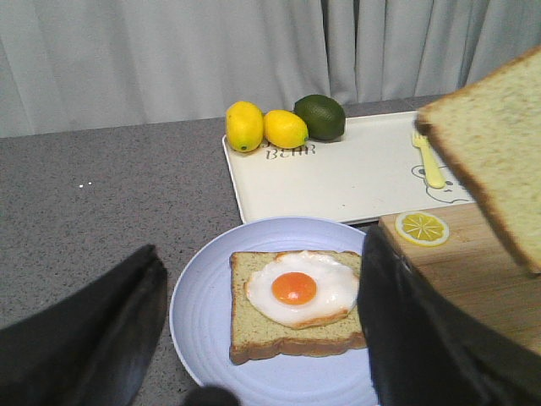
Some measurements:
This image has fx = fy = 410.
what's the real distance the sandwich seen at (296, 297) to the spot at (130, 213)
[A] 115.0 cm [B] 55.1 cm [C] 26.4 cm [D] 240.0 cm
[C]
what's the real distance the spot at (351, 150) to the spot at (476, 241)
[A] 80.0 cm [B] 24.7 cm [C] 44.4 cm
[B]
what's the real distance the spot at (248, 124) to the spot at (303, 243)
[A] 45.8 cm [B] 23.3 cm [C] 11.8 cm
[B]
